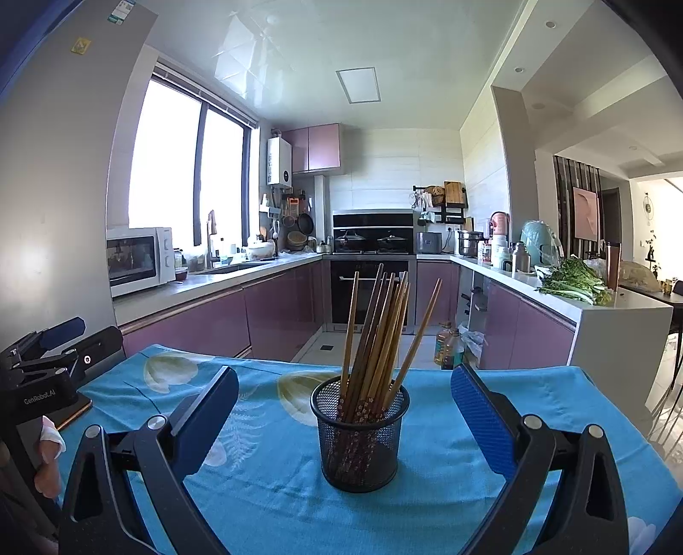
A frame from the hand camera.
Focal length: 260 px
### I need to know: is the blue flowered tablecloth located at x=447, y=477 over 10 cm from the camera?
yes

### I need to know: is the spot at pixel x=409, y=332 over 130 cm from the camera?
yes

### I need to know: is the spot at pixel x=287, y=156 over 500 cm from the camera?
no

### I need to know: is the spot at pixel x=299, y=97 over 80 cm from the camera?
yes

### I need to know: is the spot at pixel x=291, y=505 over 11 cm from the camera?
yes

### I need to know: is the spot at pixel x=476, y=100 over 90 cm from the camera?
yes

